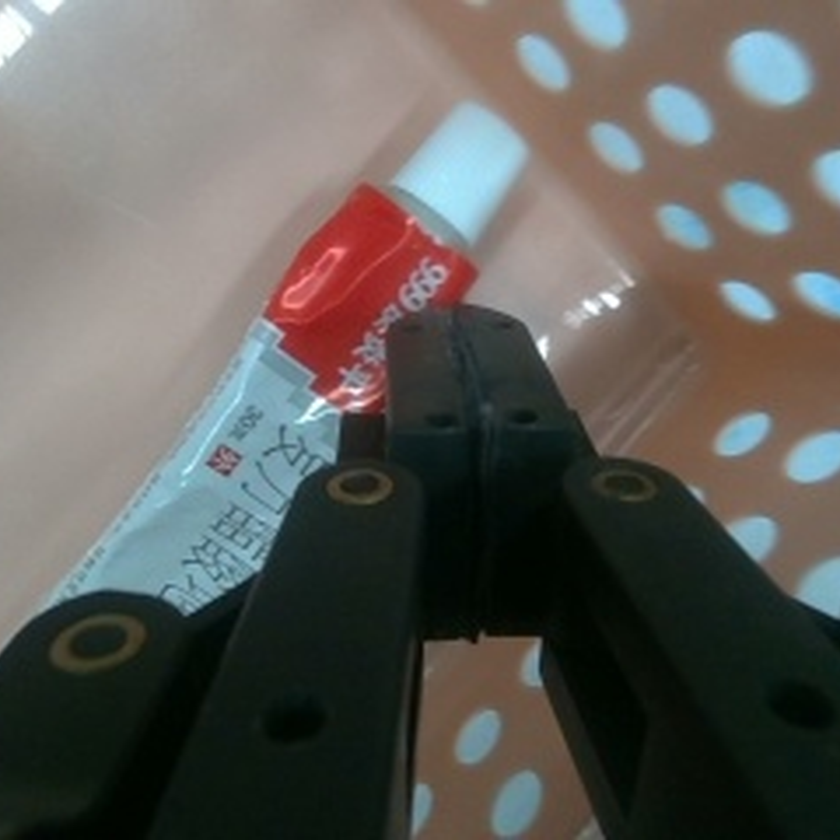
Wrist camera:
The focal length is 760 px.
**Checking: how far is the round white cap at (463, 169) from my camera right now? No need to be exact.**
Maybe 10 centimeters.

